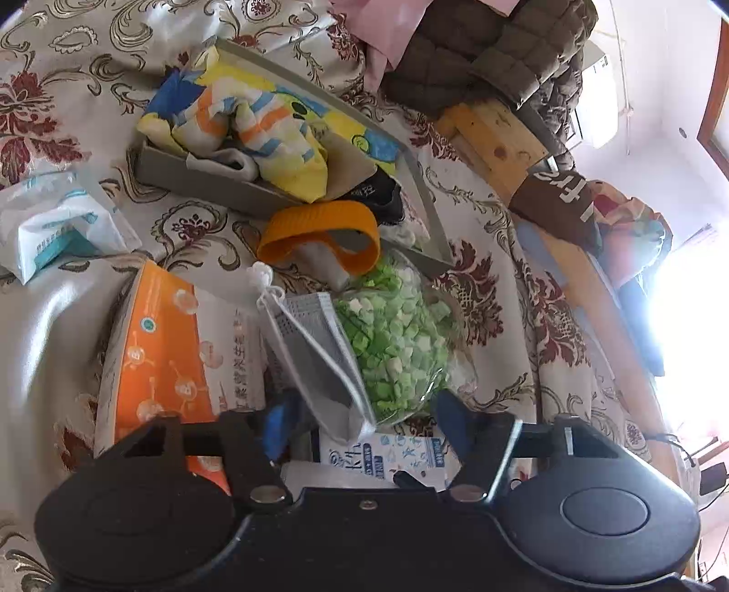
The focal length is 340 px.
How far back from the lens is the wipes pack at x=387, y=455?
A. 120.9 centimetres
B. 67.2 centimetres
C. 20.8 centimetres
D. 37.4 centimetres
C. 20.8 centimetres
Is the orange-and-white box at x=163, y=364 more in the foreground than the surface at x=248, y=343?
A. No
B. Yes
B. Yes
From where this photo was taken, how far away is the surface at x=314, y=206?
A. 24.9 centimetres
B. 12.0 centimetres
A. 24.9 centimetres
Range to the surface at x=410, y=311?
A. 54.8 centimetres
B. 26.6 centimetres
B. 26.6 centimetres
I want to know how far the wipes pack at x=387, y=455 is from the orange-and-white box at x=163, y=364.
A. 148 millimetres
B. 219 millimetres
A. 148 millimetres
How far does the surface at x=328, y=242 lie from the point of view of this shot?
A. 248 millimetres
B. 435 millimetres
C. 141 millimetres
A. 248 millimetres
